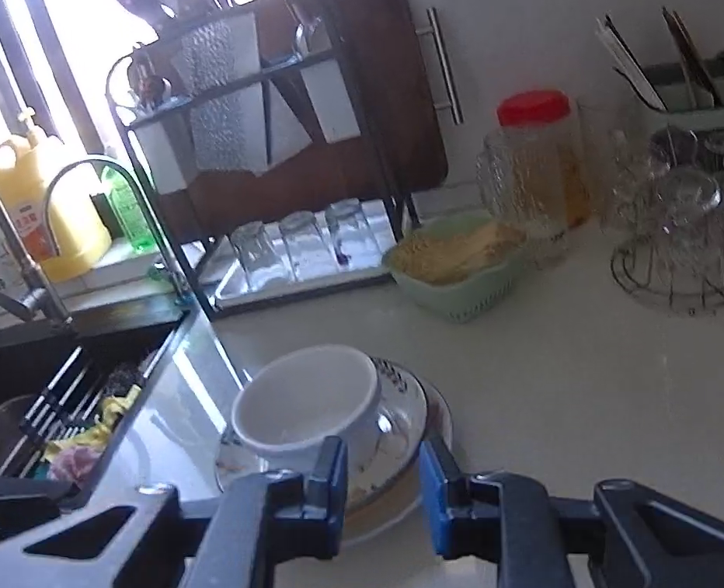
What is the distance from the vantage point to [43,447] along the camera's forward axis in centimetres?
75.5

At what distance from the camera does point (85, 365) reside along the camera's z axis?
0.881 meters

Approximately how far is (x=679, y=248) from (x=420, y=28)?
0.419 metres

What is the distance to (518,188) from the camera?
0.612 metres

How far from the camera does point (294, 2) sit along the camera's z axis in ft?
1.939

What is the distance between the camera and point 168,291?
910mm

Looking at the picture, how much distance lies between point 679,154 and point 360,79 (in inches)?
14.00

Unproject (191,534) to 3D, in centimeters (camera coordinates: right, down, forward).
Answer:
(-2.8, 3.9, 8.5)

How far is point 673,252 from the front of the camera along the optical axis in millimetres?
470

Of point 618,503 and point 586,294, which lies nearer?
point 618,503

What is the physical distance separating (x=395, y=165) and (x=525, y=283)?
0.742 feet

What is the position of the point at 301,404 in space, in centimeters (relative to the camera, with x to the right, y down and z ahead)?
(-5.2, 9.5, 48.5)

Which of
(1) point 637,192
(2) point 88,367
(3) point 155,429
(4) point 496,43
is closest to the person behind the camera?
(1) point 637,192

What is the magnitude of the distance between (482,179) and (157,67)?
418 mm

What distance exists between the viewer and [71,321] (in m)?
0.943

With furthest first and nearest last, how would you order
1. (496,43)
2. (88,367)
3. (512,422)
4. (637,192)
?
(88,367) > (496,43) > (637,192) > (512,422)

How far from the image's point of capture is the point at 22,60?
35.63 inches

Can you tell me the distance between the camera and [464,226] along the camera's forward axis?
26.19 inches

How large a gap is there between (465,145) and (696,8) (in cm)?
37.7

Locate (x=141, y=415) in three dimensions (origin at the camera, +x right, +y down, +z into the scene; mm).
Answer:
(-263, 144, 636)

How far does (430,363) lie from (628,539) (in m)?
0.496

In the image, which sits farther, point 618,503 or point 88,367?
point 88,367
